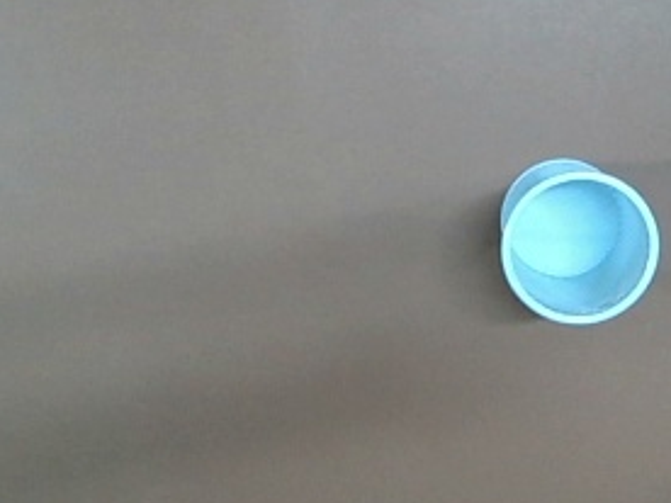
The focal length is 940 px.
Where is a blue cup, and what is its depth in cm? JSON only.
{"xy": [577, 232], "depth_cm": 62.5}
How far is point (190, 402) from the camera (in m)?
0.657
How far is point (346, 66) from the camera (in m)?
0.619
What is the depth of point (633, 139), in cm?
62.5
